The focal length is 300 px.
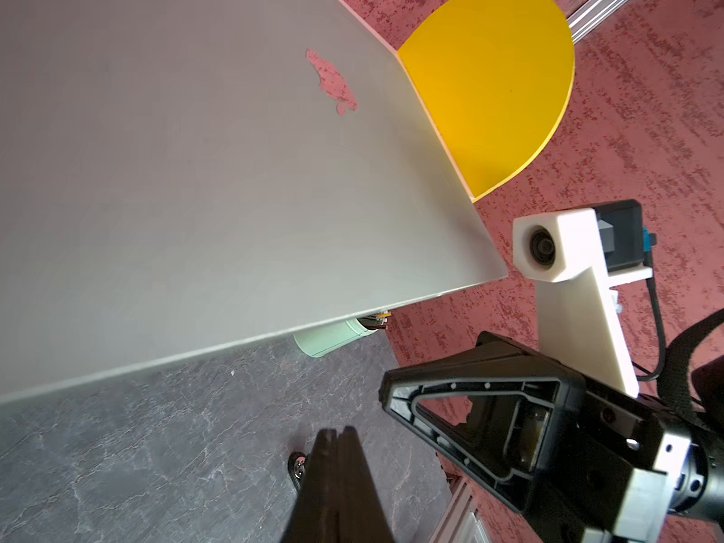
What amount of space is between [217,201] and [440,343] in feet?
2.666

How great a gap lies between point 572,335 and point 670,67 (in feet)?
2.194

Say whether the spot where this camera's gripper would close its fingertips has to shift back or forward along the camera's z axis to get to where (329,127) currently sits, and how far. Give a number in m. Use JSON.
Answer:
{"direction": "forward", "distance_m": 0.035}

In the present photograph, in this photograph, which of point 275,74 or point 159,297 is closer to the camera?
point 159,297

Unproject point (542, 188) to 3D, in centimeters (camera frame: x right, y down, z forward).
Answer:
(37.5, -16.5, 67.6)

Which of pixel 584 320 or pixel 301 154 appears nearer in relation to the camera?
pixel 301 154

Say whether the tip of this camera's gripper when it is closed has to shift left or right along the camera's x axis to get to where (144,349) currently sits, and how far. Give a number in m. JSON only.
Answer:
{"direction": "left", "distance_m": 0.028}

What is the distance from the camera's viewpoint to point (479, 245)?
0.740ft

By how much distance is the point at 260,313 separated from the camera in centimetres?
6.6

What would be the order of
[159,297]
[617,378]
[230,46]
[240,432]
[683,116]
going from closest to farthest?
[159,297], [230,46], [617,378], [240,432], [683,116]

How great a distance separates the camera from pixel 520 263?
17.5cm

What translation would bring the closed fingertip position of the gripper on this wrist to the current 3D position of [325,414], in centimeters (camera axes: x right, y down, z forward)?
(-6.4, 20.4, 48.3)

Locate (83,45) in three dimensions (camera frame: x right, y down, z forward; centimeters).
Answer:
(-6.2, -4.7, 6.2)

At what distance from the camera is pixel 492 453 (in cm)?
15.8

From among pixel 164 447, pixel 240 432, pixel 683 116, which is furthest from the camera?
pixel 683 116

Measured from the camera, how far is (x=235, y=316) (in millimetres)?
62

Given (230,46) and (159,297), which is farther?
(230,46)

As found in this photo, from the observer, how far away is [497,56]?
316 millimetres

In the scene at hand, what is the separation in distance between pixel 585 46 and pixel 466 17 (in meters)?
0.452

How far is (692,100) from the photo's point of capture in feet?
1.799

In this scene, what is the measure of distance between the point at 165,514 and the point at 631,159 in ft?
2.925

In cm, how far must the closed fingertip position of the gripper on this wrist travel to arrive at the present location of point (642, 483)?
11.9

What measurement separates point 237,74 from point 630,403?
0.198m

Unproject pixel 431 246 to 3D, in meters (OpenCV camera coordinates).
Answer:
(0.034, -0.012, 0.157)

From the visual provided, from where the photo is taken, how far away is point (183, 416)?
401 millimetres

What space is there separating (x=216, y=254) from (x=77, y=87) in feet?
0.136

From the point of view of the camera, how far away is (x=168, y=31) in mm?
83
